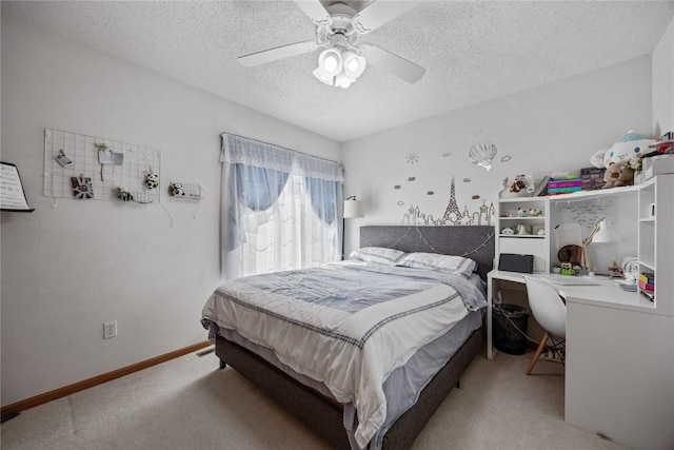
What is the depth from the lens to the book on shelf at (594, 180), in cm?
223.6
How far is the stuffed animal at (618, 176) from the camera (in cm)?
197.3
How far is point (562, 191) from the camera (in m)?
2.346
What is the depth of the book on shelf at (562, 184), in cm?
234.4
